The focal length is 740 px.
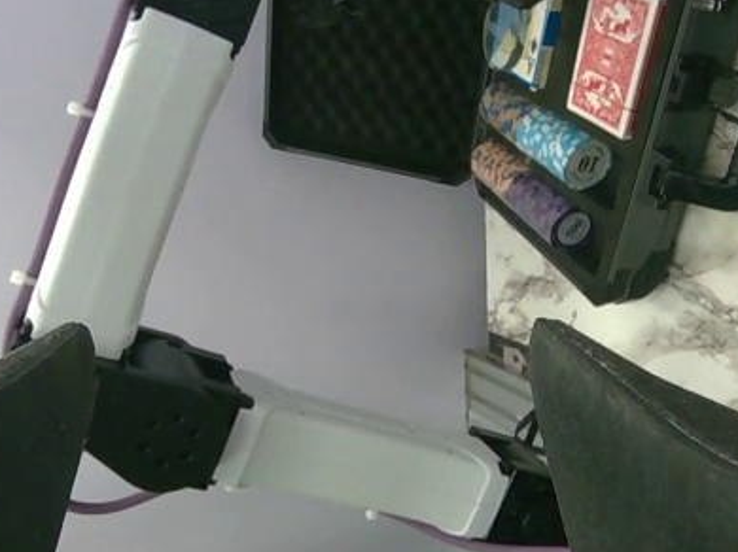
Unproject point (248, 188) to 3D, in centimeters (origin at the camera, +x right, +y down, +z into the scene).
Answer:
(-12.3, -9.0, 75.0)

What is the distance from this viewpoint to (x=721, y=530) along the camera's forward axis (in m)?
0.076

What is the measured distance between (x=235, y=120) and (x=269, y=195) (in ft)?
0.274

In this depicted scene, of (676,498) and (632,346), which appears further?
(632,346)

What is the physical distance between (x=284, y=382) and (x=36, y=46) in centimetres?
41.3

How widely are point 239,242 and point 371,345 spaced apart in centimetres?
18.4

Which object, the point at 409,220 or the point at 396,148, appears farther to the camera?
the point at 409,220

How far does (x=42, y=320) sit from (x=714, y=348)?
0.418 metres

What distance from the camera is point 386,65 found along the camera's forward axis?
68.2cm

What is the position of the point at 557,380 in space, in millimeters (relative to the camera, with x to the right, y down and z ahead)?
(33, 18, 132)

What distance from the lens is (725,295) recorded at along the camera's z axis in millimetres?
486

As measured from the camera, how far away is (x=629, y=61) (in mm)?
459

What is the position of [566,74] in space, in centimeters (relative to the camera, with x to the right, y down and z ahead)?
(14.2, -14.5, 53.2)

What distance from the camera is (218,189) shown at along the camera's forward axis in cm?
74.2

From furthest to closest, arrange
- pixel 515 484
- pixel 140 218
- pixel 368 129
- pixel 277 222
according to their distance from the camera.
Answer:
pixel 277 222
pixel 368 129
pixel 515 484
pixel 140 218

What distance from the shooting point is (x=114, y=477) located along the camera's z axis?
0.680 meters

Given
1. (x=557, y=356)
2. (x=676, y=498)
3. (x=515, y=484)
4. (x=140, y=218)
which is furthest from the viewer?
(x=515, y=484)

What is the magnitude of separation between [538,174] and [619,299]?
116 mm

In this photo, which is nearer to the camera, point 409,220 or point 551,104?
point 551,104

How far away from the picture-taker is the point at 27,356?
122 millimetres

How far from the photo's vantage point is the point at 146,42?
1.182 ft

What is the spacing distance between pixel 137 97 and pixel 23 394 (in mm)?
284

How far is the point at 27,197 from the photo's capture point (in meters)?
0.683
